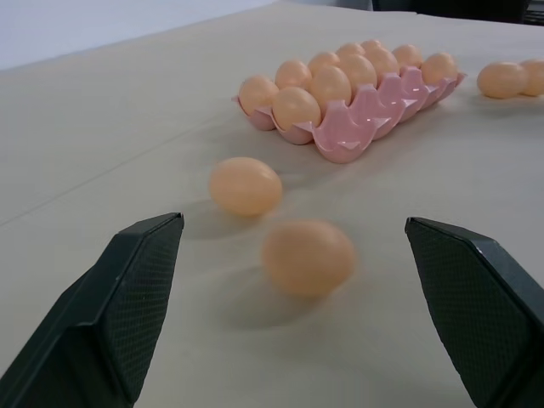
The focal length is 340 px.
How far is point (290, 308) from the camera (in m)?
0.157
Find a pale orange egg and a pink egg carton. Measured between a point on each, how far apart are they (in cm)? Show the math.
Pale orange egg: at (293, 104), depth ~ 26.4 cm
Pink egg carton: at (346, 131), depth ~ 25.7 cm
Gap across the image ~ 4.6 cm
Depth gap = 26.4 - 25.7 = 0.7 cm
Distance = sqrt(gap across the image**2 + depth gap**2) = sqrt(4.6**2 + 0.7**2) = 4.7 cm
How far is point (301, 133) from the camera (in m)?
0.274
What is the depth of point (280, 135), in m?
0.314
